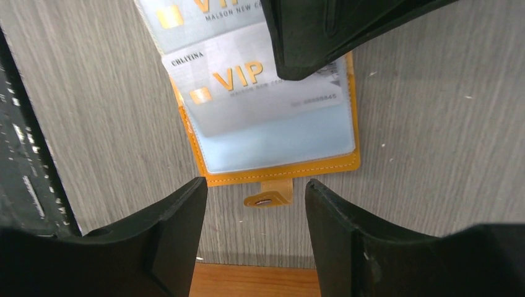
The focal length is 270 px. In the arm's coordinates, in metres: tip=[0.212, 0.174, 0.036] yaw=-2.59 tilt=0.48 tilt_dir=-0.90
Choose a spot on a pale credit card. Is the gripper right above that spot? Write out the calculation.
Pale credit card: at (238, 97)
Going straight down, the gripper lands at: (256, 169)
Offset right in the image ≈ -0.010 m
Offset up in the image ≈ 0.045 m
Image right, in the arm's axes = (cos(yaw), sin(yaw)) = (cos(-2.59), sin(-2.59)) = (-0.852, -0.524)
Image up, in the arm's axes = (-sin(yaw), cos(yaw)) = (0.524, -0.852)
Move = offset right · image right + offset up · image up = -0.010 · (-0.852, -0.524) + 0.045 · (0.524, -0.852) = (0.032, -0.033) m
Target = tip + move = (0.212, 0.174) + (0.032, -0.033) = (0.244, 0.141) m
Distance to move = √(0.032² + (-0.033)²) = 0.046 m
Lined up (within 0.02 m)? 0.046 ≥ 0.02, so no
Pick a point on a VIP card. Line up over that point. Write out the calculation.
VIP card: at (184, 21)
Going straight down, the gripper lands at: (256, 169)
Offset right in the image ≈ -0.033 m
Offset up in the image ≈ 0.081 m
Image right, in the arm's axes = (cos(yaw), sin(yaw)) = (cos(-2.59), sin(-2.59)) = (-0.852, -0.524)
Image up, in the arm's axes = (-sin(yaw), cos(yaw)) = (0.524, -0.852)
Move = offset right · image right + offset up · image up = -0.033 · (-0.852, -0.524) + 0.081 · (0.524, -0.852) = (0.071, -0.052) m
Target = tip + move = (0.212, 0.174) + (0.071, -0.052) = (0.283, 0.122) m
Distance to move = √(0.071² + (-0.052)²) = 0.088 m
Lined up before the move (within 0.02 m)? 0.088 ≥ 0.02, so no
